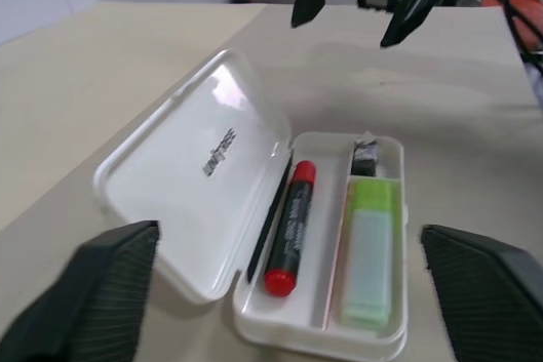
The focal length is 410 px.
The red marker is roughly 1.6 cm across.
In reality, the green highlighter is 2.5 cm wide.
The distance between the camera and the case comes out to 23.2 cm.
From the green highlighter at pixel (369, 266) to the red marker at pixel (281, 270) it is 4.7 cm.
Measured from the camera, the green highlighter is 21.7 cm away.
